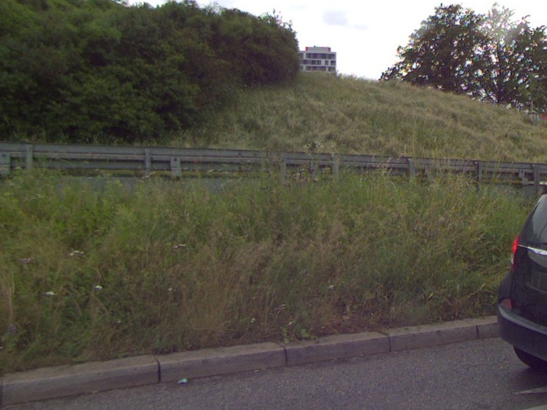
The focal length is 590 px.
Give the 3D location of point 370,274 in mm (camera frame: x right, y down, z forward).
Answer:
(982, 675, 5946)

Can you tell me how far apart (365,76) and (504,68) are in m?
16.2

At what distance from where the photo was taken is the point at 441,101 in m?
38.0

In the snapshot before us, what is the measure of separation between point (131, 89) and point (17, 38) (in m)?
4.10

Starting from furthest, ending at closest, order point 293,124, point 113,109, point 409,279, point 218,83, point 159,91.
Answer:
point 218,83 → point 293,124 → point 159,91 → point 113,109 → point 409,279

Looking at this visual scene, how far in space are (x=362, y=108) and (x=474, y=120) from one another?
348 inches

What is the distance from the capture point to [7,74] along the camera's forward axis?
21080mm

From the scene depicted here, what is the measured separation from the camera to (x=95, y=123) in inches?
876

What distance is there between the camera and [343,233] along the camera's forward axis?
22.7 feet

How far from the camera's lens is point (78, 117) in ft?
72.1

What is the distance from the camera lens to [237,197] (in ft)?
22.8

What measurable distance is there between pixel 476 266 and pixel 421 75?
47657 mm

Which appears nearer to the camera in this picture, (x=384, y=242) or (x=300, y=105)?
(x=384, y=242)

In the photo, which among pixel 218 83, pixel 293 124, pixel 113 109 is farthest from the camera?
pixel 218 83

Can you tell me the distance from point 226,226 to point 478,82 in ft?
156

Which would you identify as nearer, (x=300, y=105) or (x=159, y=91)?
(x=159, y=91)

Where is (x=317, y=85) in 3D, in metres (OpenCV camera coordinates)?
(2.70, -6.87, 35.30)

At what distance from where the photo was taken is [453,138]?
28623 mm

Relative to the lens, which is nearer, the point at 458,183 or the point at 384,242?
the point at 384,242

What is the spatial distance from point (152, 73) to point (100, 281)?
19629mm

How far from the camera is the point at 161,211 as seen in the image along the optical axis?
22.3ft

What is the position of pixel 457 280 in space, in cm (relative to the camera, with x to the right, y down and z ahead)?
(202, 80, 632)

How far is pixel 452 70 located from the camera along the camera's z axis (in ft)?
165
